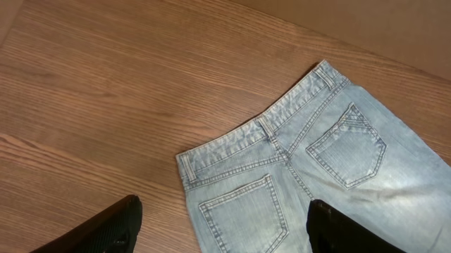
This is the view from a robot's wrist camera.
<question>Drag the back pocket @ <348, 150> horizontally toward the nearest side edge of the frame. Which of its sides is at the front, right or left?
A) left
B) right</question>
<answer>B)</answer>
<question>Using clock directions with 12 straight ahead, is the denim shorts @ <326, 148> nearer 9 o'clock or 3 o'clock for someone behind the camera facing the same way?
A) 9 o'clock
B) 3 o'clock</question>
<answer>B)</answer>
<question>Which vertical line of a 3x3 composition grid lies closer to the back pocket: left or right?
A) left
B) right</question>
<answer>B)</answer>
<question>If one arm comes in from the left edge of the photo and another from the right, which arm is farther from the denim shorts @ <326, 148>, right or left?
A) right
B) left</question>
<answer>B)</answer>
